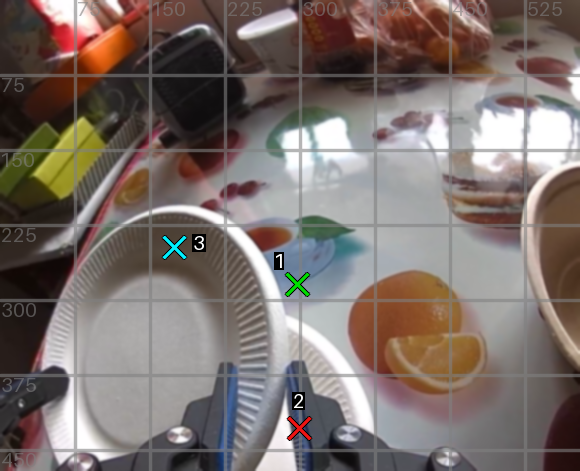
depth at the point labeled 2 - 7.8 cm
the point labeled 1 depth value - 20.7 cm
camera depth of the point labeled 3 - 16.8 cm
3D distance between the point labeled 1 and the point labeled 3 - 8.2 cm
